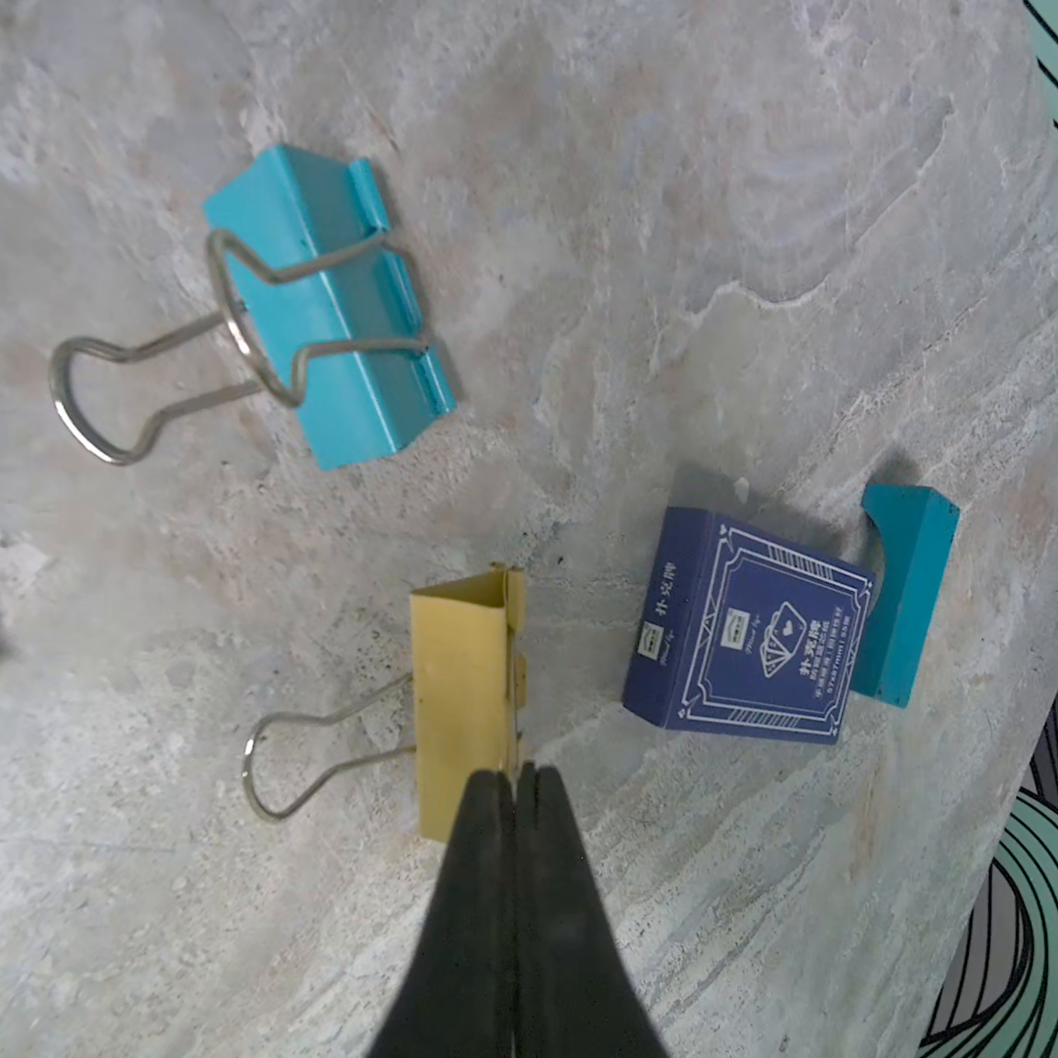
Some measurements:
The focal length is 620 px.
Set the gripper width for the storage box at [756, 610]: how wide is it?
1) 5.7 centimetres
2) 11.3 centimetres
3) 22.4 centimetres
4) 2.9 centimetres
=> 1)
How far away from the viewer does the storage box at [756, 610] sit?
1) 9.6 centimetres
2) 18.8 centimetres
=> 2)
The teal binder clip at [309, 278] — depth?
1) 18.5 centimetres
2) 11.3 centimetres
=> 2)
